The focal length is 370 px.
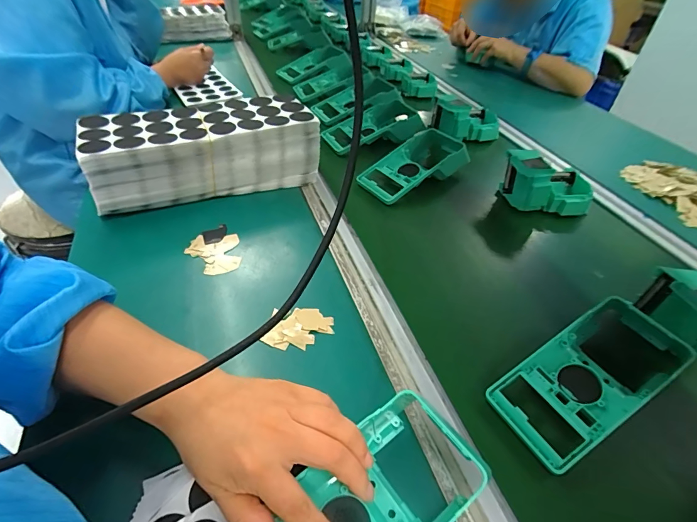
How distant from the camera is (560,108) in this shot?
2.878 feet

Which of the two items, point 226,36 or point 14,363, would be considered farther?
point 226,36

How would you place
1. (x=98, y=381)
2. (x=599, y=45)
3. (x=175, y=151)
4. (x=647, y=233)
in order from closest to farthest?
(x=98, y=381) < (x=175, y=151) < (x=647, y=233) < (x=599, y=45)

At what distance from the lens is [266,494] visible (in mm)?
223

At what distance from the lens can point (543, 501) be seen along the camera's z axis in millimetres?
287

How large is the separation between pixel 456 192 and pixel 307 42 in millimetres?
818

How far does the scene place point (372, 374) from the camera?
351 millimetres

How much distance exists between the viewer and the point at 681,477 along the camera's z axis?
312 millimetres

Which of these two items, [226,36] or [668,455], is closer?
[668,455]

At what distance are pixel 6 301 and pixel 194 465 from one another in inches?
6.43

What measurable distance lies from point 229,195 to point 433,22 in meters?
1.17

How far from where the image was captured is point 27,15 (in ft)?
1.84

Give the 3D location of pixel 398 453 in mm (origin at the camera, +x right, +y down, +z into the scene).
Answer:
(40, 154, 295)

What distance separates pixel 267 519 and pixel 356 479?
0.192 ft

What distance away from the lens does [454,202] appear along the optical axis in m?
0.56

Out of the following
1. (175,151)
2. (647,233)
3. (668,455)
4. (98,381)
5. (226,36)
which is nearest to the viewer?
(98,381)

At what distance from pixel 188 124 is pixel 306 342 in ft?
1.16

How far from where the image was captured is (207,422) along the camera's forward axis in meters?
0.24

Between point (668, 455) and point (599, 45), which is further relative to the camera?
point (599, 45)

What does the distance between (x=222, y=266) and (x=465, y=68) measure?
0.97m

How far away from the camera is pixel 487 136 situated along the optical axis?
72.6 cm

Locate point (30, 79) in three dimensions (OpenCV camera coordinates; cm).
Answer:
(-49.9, -28.5, 58.2)

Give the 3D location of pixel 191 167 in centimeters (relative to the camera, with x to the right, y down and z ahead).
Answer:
(-20.6, -12.3, 48.6)
